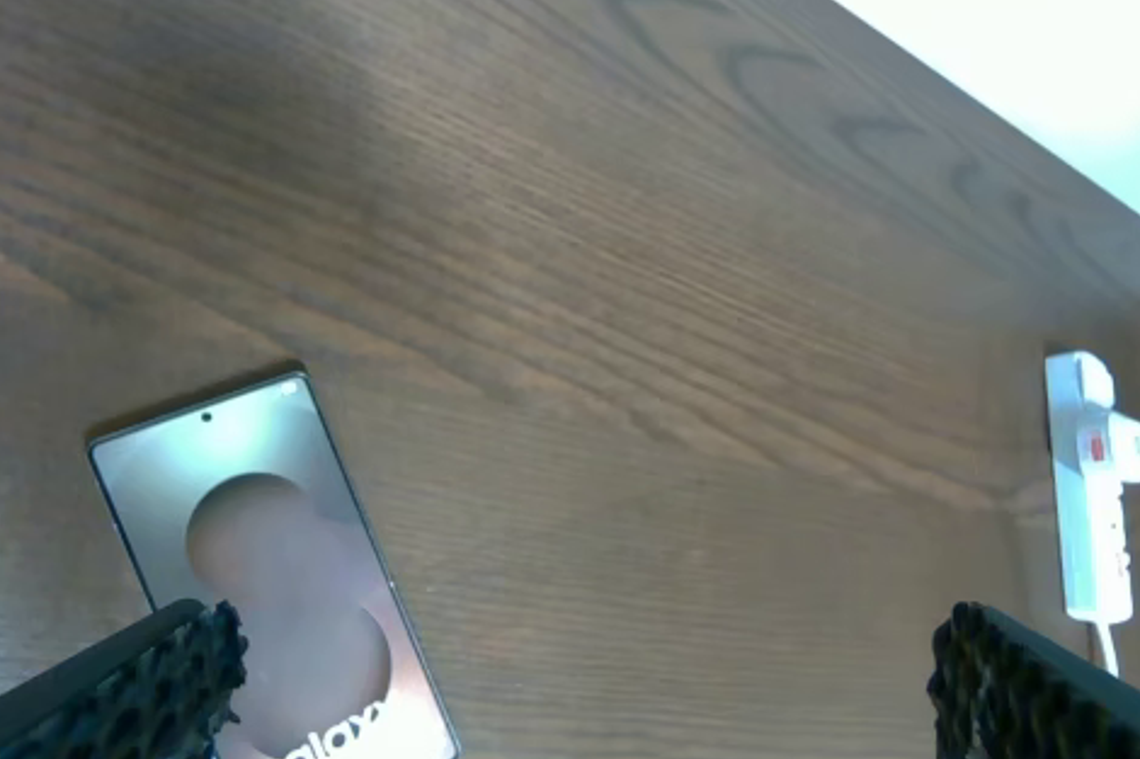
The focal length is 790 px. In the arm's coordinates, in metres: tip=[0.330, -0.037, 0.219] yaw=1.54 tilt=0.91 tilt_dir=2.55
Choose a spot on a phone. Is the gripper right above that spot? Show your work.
Phone: at (238, 517)
Going straight down, the gripper lands at: (225, 606)
Gap right in the picture: about 0.001 m
Gap up in the picture: about 0.030 m
Picture right, in the arm's axes = (cos(yaw), sin(yaw)) = (cos(1.54), sin(1.54)) = (0.031, 1.000)
Picture up, in the arm's axes = (-sin(yaw), cos(yaw)) = (-1.000, 0.031)
Move = gap right * picture right + gap up * picture up = 0.001 * (0.031, 1.000) + 0.030 * (-1.000, 0.031) = (-0.030, 0.002) m
Goal = tip + move = (0.330, -0.037) + (-0.030, 0.002) = (0.300, -0.035) m
Length of the move = sqrt((-0.030)^2 + 0.002^2) = 0.030 m
Lined up (within 0.02 m)? 0.030 >= 0.02, so no
